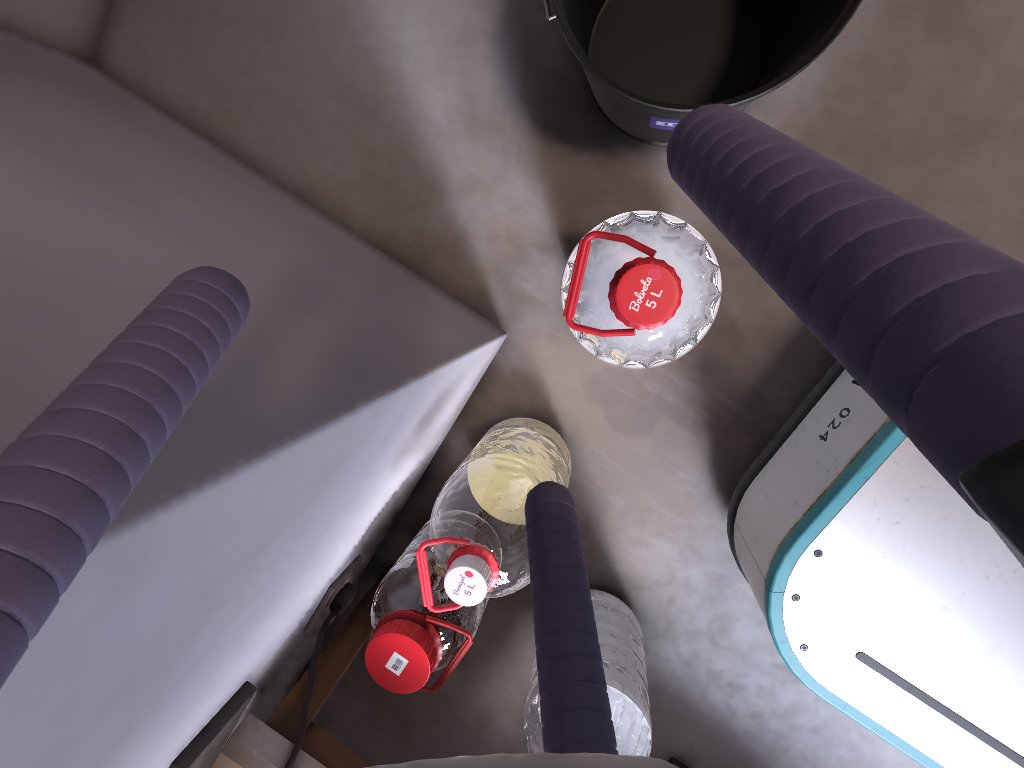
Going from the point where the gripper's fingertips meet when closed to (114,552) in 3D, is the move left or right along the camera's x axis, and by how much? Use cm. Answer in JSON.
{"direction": "left", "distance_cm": 12.4}

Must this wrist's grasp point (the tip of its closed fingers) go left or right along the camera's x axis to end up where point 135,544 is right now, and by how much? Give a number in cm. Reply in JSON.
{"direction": "left", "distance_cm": 12.4}

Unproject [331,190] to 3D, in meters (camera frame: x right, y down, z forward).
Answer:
(-0.282, -0.303, 0.814)

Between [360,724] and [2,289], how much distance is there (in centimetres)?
104.0

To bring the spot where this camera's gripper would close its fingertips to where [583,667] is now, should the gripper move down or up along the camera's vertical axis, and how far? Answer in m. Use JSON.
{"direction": "down", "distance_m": 0.082}

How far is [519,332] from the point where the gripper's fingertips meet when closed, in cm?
66.6

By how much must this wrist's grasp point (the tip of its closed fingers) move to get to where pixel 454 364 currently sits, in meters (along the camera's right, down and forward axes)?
(-0.053, -0.006, 0.398)

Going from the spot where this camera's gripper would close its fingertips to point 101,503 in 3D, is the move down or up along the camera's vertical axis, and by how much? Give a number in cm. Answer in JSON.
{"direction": "down", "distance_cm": 3.1}

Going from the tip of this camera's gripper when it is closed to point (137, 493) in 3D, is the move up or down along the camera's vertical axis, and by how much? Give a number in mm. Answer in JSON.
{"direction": "down", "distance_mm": 52}

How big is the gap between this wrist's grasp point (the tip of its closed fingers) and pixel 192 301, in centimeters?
6.8

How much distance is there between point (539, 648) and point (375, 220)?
2.561ft

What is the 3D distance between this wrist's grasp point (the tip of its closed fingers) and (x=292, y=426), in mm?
170

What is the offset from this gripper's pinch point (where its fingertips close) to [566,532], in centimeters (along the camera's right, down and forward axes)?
(2.3, 5.9, 1.7)

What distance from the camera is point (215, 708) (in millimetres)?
467

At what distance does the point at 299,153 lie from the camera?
812mm

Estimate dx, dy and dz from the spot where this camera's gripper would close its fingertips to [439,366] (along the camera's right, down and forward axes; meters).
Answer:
(-0.061, -0.003, 0.346)

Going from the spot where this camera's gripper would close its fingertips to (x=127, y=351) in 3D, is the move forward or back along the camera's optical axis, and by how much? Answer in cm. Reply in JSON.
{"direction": "back", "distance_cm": 4.9}

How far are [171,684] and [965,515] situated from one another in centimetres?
66.3

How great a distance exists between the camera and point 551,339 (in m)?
0.795

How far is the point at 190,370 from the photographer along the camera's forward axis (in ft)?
0.326
